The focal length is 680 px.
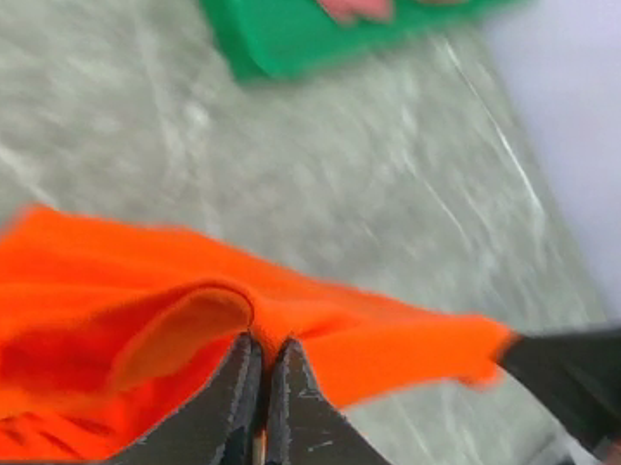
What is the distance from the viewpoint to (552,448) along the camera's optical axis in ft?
2.261

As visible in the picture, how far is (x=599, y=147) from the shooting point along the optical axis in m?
0.743

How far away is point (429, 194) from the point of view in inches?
26.26

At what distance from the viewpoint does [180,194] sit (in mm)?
526

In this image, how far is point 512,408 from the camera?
671 millimetres

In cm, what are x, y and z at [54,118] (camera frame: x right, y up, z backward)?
(-18.4, 8.2, -48.6)

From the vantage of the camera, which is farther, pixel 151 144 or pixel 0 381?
pixel 151 144

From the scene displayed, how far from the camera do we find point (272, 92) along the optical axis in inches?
23.30

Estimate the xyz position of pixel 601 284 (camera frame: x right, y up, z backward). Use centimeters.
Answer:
(34.5, -6.2, -80.5)

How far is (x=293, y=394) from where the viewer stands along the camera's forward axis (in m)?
0.105

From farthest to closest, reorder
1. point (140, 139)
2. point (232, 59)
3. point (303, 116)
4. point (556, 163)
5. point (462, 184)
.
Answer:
1. point (556, 163)
2. point (462, 184)
3. point (303, 116)
4. point (232, 59)
5. point (140, 139)

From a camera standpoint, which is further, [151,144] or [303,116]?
[303,116]

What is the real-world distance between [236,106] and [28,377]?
0.969 ft

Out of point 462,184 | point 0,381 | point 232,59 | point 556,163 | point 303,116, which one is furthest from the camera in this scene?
point 556,163

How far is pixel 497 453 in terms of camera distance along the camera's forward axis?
0.648 metres

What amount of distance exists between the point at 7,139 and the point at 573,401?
396 mm

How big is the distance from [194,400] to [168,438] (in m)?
0.015

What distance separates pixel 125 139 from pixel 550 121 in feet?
1.604

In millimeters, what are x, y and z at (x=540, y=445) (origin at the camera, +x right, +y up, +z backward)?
(235, -218, -682)

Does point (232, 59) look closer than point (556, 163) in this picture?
Yes

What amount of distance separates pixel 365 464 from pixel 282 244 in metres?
0.488

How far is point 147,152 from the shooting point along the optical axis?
0.519 metres

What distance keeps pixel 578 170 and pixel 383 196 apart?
0.272 m
